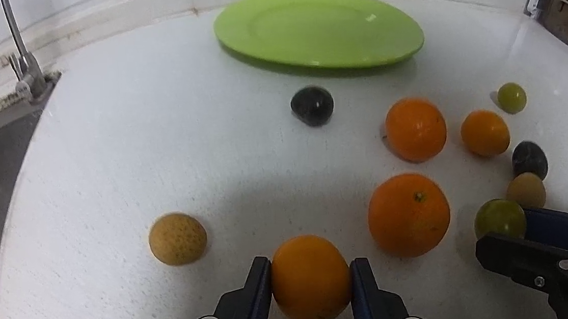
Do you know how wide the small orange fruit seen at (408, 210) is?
3.9 cm, roughly.
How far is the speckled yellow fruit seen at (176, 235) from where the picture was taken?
About 12.9 cm from the camera.
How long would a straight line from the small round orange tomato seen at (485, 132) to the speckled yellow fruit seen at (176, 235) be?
About 19.3 cm.
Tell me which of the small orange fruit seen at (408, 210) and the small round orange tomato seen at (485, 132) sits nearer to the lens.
The small orange fruit is nearer.
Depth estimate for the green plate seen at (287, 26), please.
30.6 cm or so.
